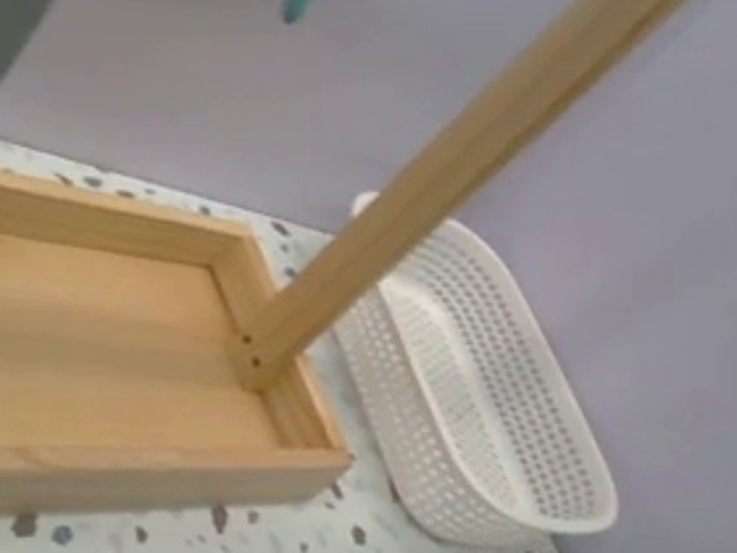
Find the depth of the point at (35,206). 28.5 in
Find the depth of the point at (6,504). 22.6 in
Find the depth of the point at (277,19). 32.7 in
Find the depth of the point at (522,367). 41.6 in
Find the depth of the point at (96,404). 27.1 in
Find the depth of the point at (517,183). 44.7 in
